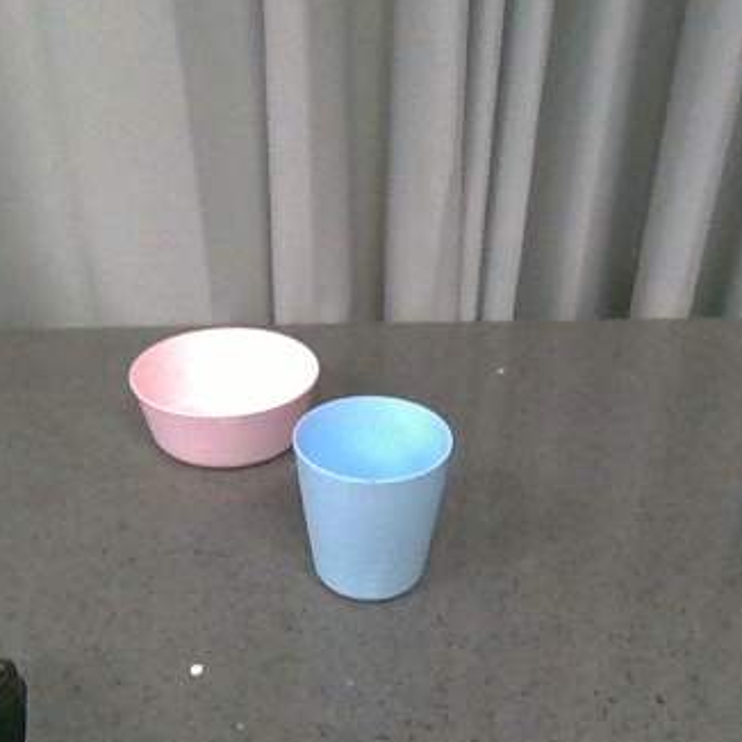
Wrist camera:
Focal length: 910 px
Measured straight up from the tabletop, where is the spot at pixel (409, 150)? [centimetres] 13.7 cm
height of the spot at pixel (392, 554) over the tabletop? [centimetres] 3.1 cm
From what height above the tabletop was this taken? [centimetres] 30.1 cm
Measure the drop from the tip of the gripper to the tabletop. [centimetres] 22.7 cm
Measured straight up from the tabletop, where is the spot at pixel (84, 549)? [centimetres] 0.0 cm
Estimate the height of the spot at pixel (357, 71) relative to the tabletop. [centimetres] 18.9 cm
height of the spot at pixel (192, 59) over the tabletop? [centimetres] 20.1 cm
